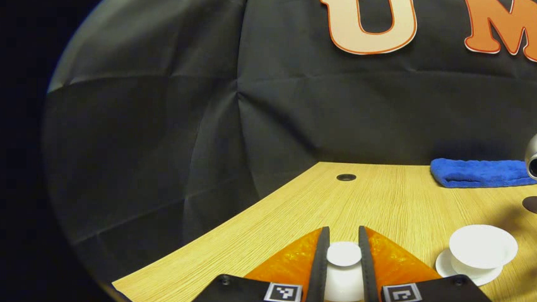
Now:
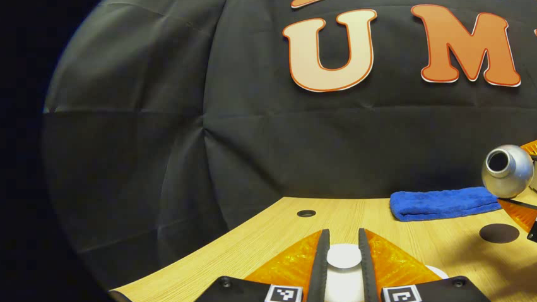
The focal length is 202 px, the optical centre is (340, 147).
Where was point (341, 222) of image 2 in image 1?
[384, 186]
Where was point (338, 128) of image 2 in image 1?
[381, 91]
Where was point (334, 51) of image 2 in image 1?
[376, 17]
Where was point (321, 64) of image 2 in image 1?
[363, 28]
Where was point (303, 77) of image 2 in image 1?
[344, 40]
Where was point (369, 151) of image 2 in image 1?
[412, 116]
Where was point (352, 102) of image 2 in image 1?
[396, 65]
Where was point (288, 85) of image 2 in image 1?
[327, 48]
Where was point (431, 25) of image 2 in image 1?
[472, 0]
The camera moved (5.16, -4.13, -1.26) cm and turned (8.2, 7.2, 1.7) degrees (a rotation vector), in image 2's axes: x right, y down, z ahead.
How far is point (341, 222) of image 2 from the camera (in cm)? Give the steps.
In image 1: (384, 186)
Lens distortion: too large to triangulate
Estimated depth ≈ 50.0 cm
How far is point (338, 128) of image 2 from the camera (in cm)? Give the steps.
In image 1: (381, 91)
Lens distortion: too large to triangulate
Estimated depth ≈ 62.8 cm
